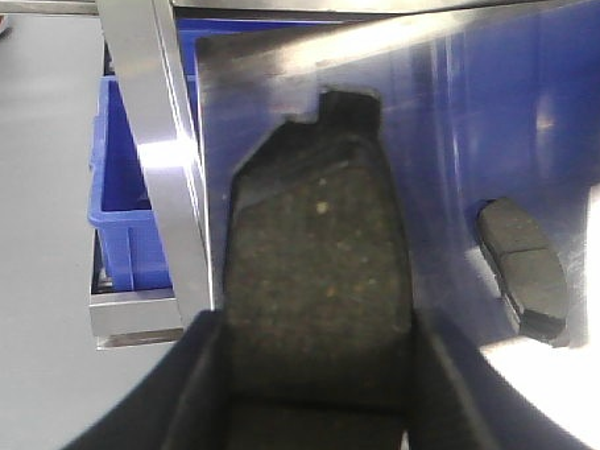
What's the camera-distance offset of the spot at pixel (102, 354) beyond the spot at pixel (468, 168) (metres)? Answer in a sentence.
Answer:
The depth of the spot at pixel (102, 354) minus the depth of the spot at pixel (468, 168) comes out to 0.915 metres.
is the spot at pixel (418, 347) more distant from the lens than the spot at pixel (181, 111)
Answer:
No.
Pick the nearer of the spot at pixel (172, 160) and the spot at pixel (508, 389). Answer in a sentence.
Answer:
Of the spot at pixel (172, 160) and the spot at pixel (508, 389), the camera is closer to the spot at pixel (508, 389).
